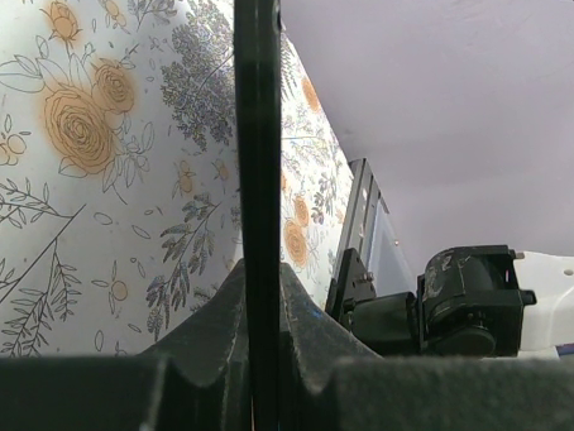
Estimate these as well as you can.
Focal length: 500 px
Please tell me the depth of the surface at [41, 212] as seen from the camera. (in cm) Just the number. 19.5
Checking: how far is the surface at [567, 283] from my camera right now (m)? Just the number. 0.370
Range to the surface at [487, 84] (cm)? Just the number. 58.6
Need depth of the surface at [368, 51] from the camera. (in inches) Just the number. 23.1
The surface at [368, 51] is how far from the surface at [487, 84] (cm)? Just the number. 14.4
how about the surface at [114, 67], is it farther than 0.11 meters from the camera yep
